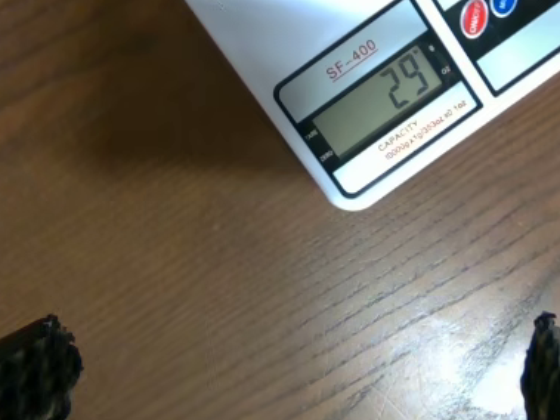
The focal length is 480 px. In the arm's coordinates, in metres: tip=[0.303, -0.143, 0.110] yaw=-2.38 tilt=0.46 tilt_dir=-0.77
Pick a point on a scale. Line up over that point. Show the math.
Scale: at (418, 80)
Spot straight below the gripper: (306, 259)
Offset right in the picture ~ 0.044 m
Offset up in the picture ~ 0.077 m
Picture right, in the arm's axes = (cos(yaw), sin(yaw)) = (cos(-2.38), sin(-2.38)) = (-0.724, -0.690)
Picture up, in the arm's axes = (-sin(yaw), cos(yaw)) = (0.690, -0.724)
Move = offset right * picture right + offset up * picture up = 0.044 * (-0.724, -0.690) + 0.077 * (0.690, -0.724) = (0.021, -0.086) m
Target = tip + move = (0.303, -0.143) + (0.021, -0.086) = (0.324, -0.229) m
Length of the move = sqrt(0.021**2 + (-0.086)**2) = 0.089 m
Lined up to begin with (within 0.02 m)? 0.089 >= 0.02, so no
